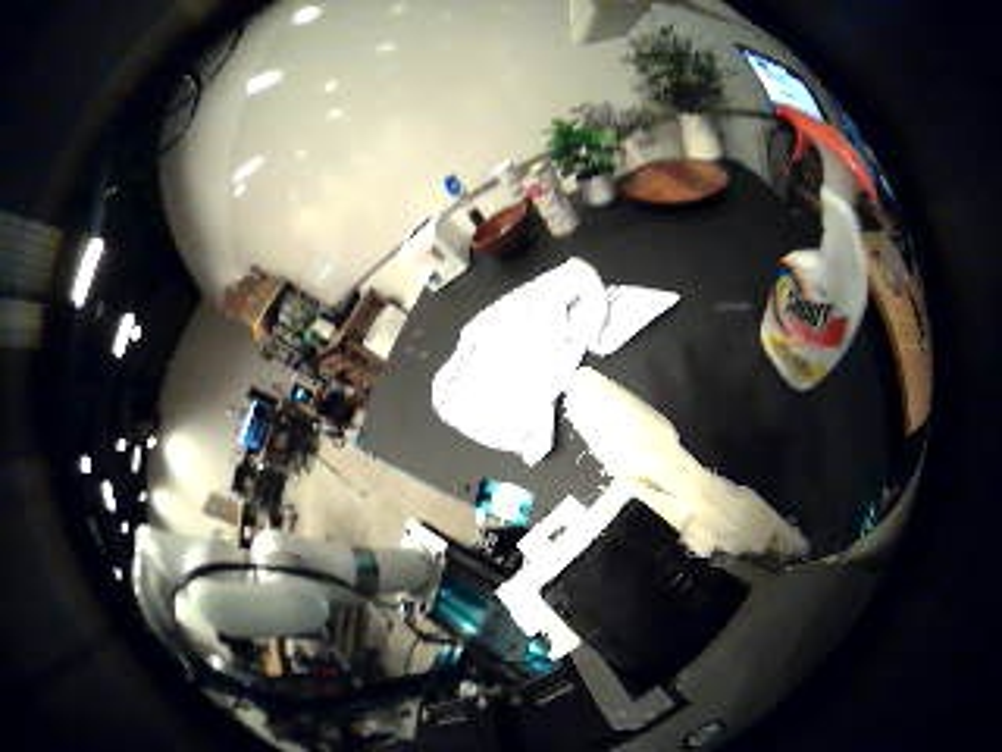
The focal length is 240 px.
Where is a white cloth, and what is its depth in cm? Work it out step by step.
Position in the image: (521, 352)
Edges: (466, 435), (601, 278)
Apparent size = √((601 − 466)² + (435 − 278)²) = 207 px
Physical size ≈ 31.8 cm
Distance = focal length × physical size / apparent size = 240 × 31.8 / 207 = 36.9 cm
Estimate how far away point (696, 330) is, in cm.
25.2
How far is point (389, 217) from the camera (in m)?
0.941
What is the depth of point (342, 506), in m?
1.947
